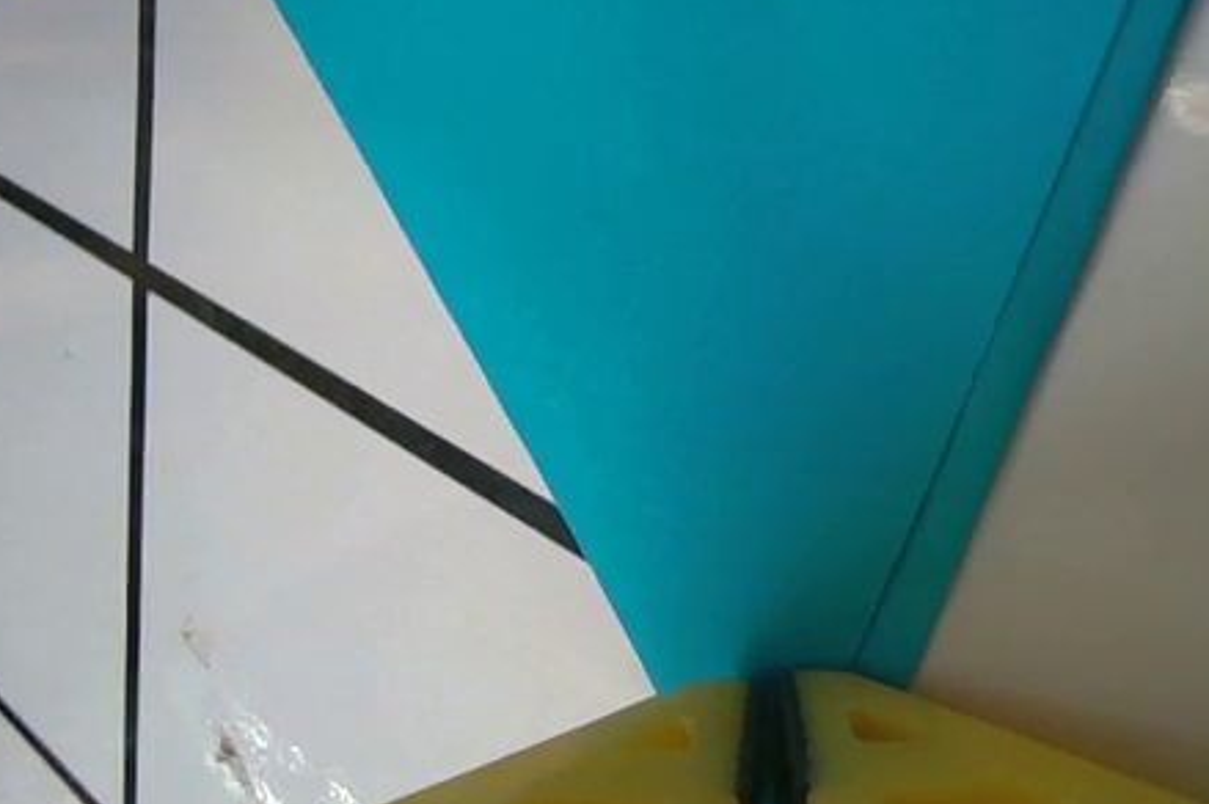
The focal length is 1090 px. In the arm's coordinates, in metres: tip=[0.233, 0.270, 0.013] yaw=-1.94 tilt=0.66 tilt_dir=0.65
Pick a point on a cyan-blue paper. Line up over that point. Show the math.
Cyan-blue paper: pixel (736, 64)
Spot straight below the gripper: (792, 718)
Offset right in the image ≈ 0.001 m
Offset up in the image ≈ 0.055 m
Image right, in the arm's axes = (cos(yaw), sin(yaw)) = (cos(-1.94), sin(-1.94)) = (-0.361, -0.933)
Image up, in the arm's axes = (-sin(yaw), cos(yaw)) = (0.933, -0.361)
Move = offset right × image right + offset up × image up = 0.001 × (-0.361, -0.933) + 0.055 × (0.933, -0.361) = (0.051, -0.021) m
New position = tip + move = (0.233, 0.270) + (0.051, -0.021) = (0.284, 0.249) m
Length of the move = √(0.051² + (-0.021)²) = 0.055 m
Lined up before moving (within 0.02 m)? 0.055 ≥ 0.02, so no
